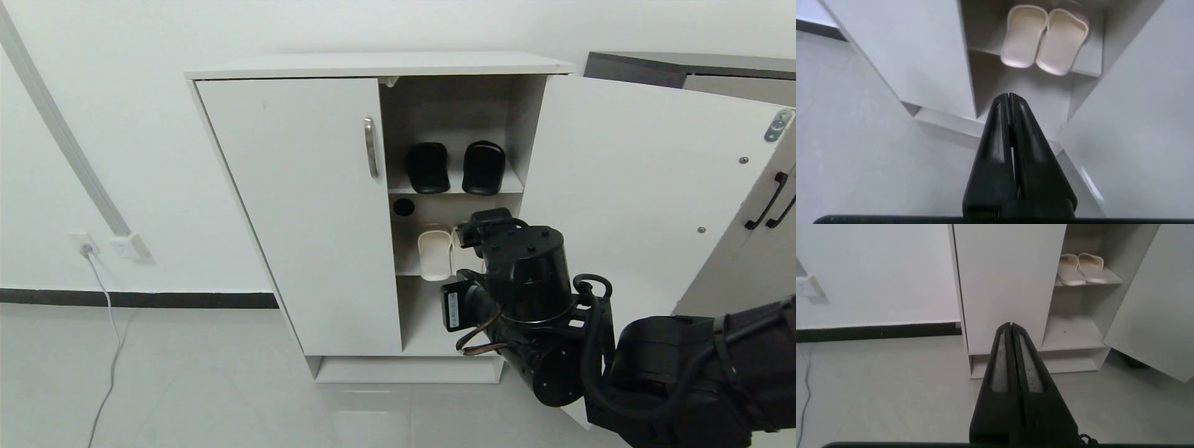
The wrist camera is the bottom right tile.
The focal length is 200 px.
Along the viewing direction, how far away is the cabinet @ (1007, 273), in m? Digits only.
0.489
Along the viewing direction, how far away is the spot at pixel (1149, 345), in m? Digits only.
0.606
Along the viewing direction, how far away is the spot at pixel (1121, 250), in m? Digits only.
0.613
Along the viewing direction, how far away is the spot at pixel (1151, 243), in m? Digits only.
0.489
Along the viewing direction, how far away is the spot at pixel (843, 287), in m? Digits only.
0.753
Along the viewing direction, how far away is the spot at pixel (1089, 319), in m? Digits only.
0.804
